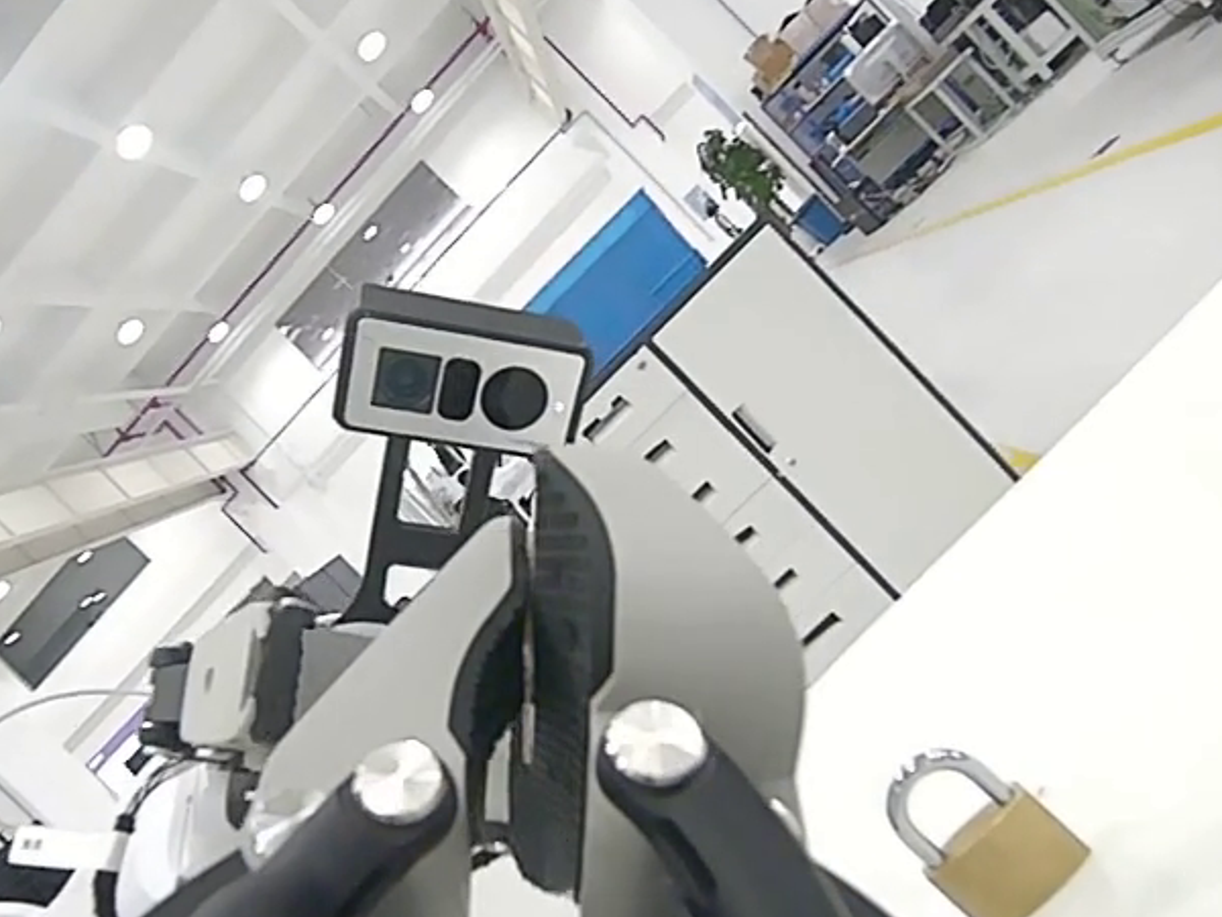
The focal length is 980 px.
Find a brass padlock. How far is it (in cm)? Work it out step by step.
Pixel: (1015, 852)
Opposite edges: (930, 880), (1021, 789)
Apparent span = √((1021 − 930)² + (880 − 789)²) = 129 px
Physical span ≈ 4.1 cm
Depth = focal length × physical span ÷ apparent span = 980 × 4.1 ÷ 129 = 31.1 cm
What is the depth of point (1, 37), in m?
3.587
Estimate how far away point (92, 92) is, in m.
4.196
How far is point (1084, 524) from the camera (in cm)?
45.8
